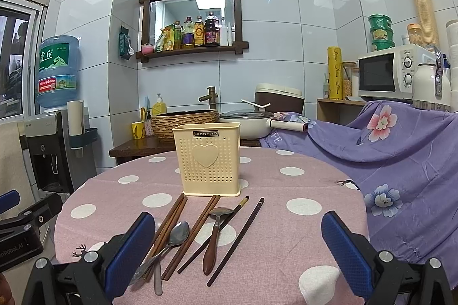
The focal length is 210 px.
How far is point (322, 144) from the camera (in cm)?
84.6
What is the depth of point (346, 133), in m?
0.851
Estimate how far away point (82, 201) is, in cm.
40.8
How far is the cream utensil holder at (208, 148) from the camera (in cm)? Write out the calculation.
Real size ≈ 13.3 cm
Edge pixels: (178, 160), (239, 159)
Size in the image = √((239 - 178)² + (160 - 159)²) = 61 px
Distance from the camera = focal length · real size / size in the image = 210 · 13.3 / 61 = 45.8 cm
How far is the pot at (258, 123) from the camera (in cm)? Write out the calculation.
Real size ≈ 42.6 cm
Edge pixels: (219, 115), (306, 130)
Size in the image = √((306 - 219)² + (130 - 115)²) = 88 px
Distance from the camera = focal length · real size / size in the image = 210 · 42.6 / 88 = 101.7 cm
